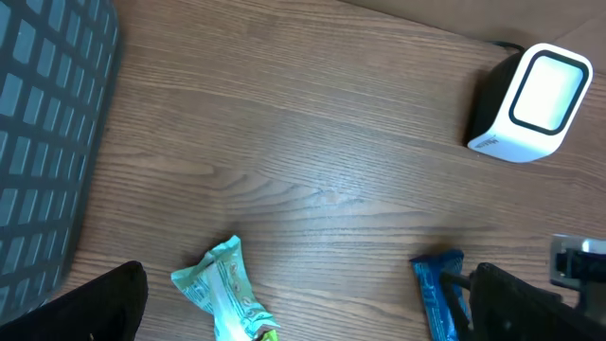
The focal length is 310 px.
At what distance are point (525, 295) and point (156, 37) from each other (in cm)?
43.1

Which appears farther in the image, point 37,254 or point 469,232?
point 469,232

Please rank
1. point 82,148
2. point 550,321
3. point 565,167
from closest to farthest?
point 550,321, point 82,148, point 565,167

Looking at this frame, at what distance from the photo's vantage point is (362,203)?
1.268 feet

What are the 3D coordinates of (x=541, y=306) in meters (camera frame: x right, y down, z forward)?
(0.053, 0.030, 0.068)

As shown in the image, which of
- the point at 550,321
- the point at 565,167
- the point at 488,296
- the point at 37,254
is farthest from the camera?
the point at 565,167

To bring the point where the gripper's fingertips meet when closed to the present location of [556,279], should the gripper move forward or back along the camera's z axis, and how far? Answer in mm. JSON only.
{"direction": "forward", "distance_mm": 143}

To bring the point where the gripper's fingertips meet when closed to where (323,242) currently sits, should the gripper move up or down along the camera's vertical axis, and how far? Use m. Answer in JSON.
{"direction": "down", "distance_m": 0.052}

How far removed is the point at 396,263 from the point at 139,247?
306 mm

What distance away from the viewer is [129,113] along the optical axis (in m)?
0.363

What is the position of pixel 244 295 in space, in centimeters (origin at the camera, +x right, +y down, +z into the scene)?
(-6.3, 13.1, 32.5)

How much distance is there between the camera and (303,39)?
400 millimetres

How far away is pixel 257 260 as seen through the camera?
0.363 metres

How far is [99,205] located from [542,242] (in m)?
0.562

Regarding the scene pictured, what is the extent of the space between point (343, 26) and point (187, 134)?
9.67 inches

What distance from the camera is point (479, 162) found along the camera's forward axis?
413 mm

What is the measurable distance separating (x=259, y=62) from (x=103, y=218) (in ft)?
0.854

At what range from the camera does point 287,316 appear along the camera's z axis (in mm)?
361

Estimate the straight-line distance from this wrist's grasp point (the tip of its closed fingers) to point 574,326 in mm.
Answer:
65

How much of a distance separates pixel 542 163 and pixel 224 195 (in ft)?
1.418

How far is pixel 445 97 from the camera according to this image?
41.7 centimetres

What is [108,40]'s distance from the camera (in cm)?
33.5

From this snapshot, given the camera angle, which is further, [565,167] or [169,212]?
[565,167]

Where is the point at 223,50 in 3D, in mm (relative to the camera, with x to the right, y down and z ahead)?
(-101, -152, 386)

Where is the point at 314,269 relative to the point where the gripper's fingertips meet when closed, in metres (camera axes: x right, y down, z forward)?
(0.013, 0.084, 0.275)

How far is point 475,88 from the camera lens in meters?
0.424

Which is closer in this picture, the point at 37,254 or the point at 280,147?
the point at 37,254
